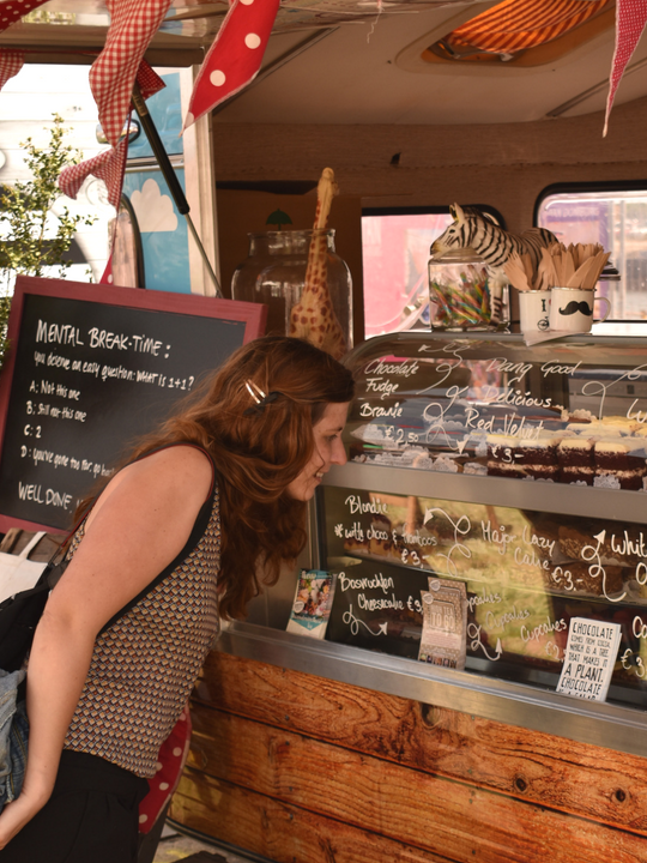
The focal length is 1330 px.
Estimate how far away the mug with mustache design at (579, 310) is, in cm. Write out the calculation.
Edge pixels: (549, 308), (609, 308)
Physical size ≈ 15.4 cm
Apparent size = 609 - 549 = 60 px
Depth = focal length * physical size / apparent size = 1330 * 15.4 / 60 = 341.4 cm
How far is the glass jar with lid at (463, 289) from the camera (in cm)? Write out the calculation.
Edge pixels: (467, 248), (467, 329)
Physical size ≈ 23.1 cm
Apparent size = 329 - 248 = 81 px
Depth = focal length * physical size / apparent size = 1330 * 23.1 / 81 = 379.3 cm
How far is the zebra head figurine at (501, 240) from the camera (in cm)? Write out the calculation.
Edge pixels: (450, 213), (559, 242)
Physical size ≈ 31.6 cm
Apparent size = sqrt((559 - 450)^2 + (242 - 213)^2) = 113 px
Depth = focal length * physical size / apparent size = 1330 * 31.6 / 113 = 371.9 cm
